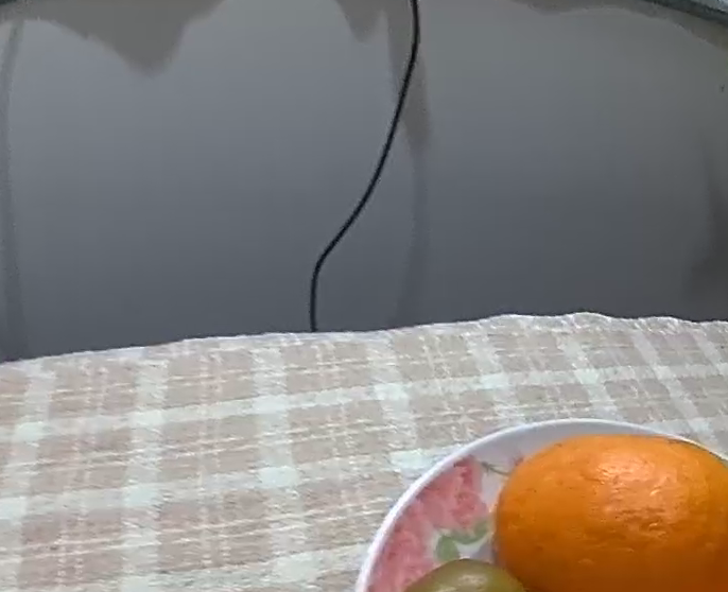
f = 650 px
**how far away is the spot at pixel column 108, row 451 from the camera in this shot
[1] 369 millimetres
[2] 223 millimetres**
2

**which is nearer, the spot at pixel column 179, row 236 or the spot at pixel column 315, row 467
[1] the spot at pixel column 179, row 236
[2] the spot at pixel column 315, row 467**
2

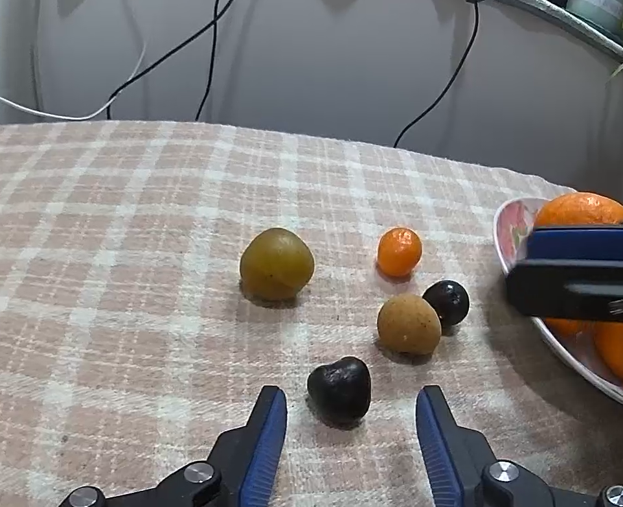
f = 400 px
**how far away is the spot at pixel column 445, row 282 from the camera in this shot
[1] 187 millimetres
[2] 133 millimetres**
1

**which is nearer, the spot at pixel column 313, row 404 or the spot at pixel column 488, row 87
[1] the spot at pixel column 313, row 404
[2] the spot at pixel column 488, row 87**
1

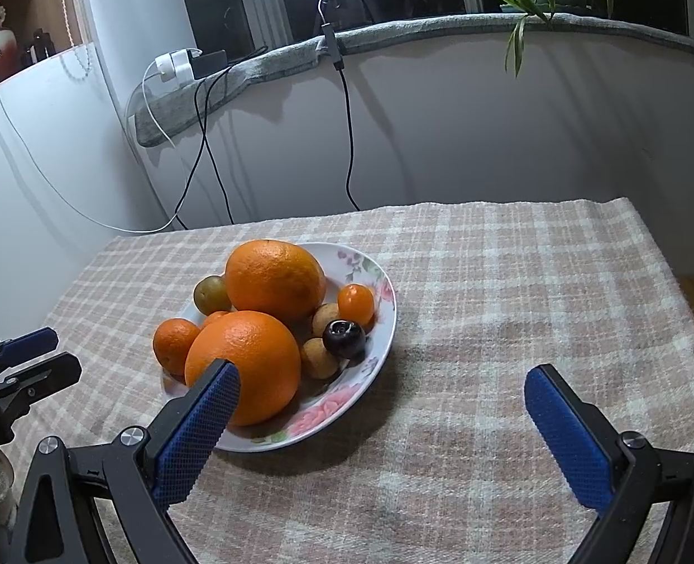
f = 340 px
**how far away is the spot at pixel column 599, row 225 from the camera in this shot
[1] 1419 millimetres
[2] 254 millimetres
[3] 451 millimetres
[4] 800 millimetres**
2

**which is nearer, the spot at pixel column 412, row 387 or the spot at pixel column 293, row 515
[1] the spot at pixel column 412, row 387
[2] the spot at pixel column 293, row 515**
2

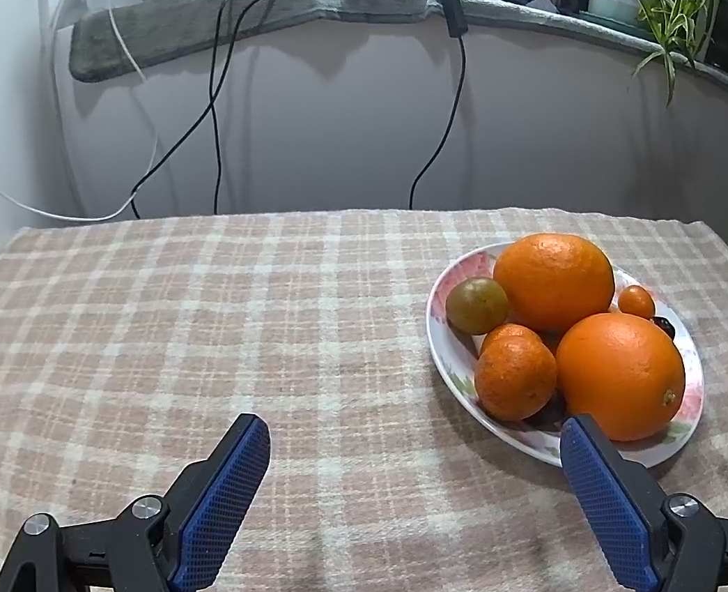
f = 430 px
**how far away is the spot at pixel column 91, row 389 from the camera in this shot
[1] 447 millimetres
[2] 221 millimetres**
2

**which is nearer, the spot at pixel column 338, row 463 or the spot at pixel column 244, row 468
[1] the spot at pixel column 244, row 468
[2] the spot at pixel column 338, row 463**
1

